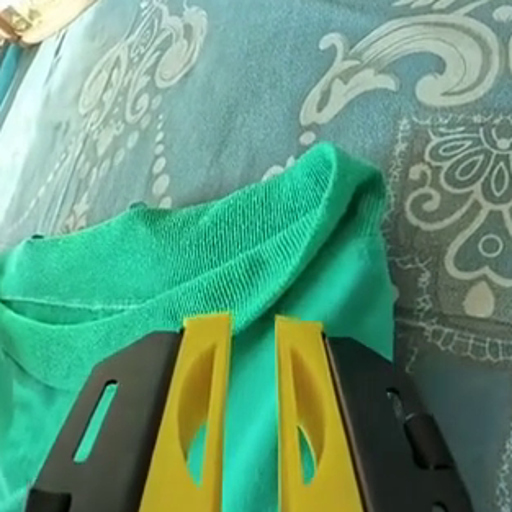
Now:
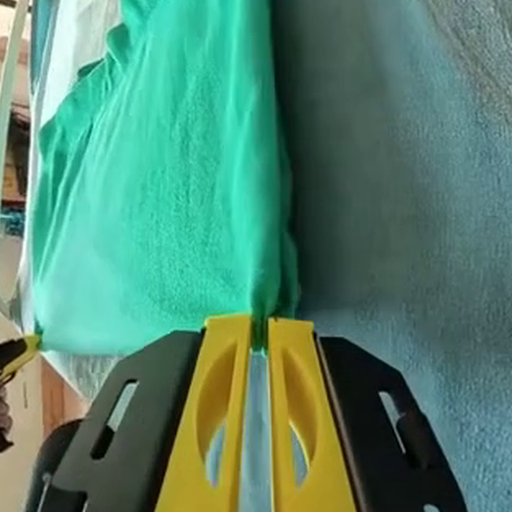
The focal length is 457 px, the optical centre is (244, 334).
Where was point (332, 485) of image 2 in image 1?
moved
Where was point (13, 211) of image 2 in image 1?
out of view
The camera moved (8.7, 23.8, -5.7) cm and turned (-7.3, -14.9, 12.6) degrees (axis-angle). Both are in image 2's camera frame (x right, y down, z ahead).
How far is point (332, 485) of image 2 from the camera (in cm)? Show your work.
Same point in image 1: it moved, so can't triangulate
Estimated depth: about 7.7 cm
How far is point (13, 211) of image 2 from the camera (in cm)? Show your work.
Same point in image 1: out of view, so can't triangulate
Estimated depth: about 228.0 cm
